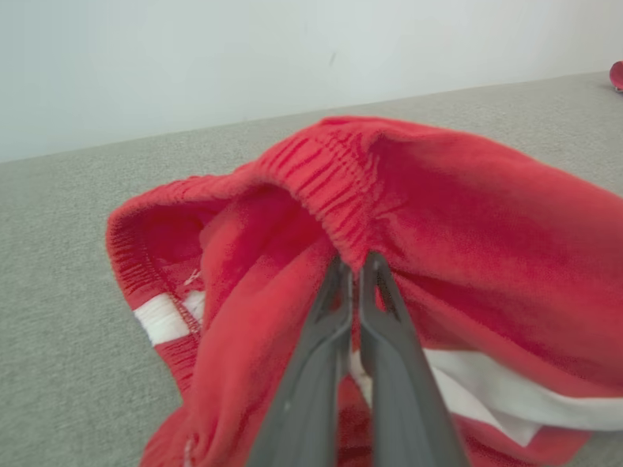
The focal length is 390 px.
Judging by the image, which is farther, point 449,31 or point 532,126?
point 449,31

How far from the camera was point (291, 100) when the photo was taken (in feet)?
1.692

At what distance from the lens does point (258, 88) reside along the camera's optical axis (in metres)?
0.494

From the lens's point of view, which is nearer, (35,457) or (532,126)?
(35,457)

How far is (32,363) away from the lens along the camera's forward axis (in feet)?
0.509

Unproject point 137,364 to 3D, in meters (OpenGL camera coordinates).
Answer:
(-0.068, -0.052, -0.153)

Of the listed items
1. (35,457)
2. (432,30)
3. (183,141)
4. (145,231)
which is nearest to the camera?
(35,457)

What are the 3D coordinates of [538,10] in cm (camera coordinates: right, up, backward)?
(34.5, 34.3, -55.3)

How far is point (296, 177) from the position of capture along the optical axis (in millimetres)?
100

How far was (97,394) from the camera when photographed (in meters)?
0.145

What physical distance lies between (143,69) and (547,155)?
16.47 inches

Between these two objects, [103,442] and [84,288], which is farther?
[84,288]

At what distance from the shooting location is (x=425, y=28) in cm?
51.7

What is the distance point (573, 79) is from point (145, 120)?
0.512 meters

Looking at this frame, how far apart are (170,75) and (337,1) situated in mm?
216

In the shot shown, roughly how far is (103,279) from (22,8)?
0.349 metres

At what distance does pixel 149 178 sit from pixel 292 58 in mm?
303

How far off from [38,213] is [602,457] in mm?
304

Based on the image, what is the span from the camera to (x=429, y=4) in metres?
0.501

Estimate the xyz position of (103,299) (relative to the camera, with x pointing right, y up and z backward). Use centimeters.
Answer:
(-9.4, -3.0, -17.8)

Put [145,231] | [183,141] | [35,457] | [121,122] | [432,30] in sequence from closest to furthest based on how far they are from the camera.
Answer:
[35,457]
[145,231]
[183,141]
[121,122]
[432,30]

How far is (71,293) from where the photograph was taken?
18.2 centimetres

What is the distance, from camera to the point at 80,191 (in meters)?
0.251
